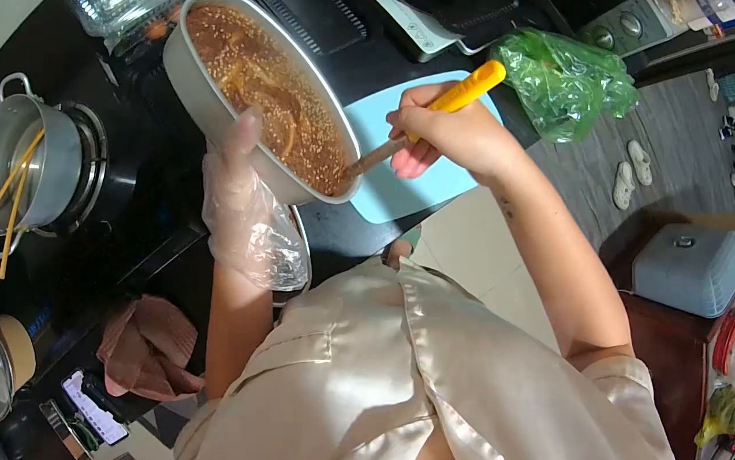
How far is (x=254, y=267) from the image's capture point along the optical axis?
11.69 inches

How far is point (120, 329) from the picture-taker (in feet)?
1.284

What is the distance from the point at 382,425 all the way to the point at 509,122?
54.1 centimetres

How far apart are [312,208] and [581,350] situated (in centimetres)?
40.4

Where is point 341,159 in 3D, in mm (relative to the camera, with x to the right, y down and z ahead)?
(-23, -66, 329)

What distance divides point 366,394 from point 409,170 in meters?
0.193

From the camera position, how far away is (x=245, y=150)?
0.233 meters

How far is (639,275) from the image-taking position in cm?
113.0

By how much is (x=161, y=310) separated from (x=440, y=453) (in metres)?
0.479

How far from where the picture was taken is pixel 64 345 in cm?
43.2

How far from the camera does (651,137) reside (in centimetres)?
152.6

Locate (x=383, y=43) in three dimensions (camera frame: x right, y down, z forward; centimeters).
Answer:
(3.2, -30.6, 52.7)

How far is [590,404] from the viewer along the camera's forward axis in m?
0.192

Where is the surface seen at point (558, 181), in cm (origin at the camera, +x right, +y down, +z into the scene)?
(91.0, -25.5, 151.4)

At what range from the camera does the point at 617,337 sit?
0.264m

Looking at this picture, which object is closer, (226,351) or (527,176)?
(527,176)

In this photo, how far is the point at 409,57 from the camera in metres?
0.520

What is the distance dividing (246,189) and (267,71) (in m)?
0.100

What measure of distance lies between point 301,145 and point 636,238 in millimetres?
1910
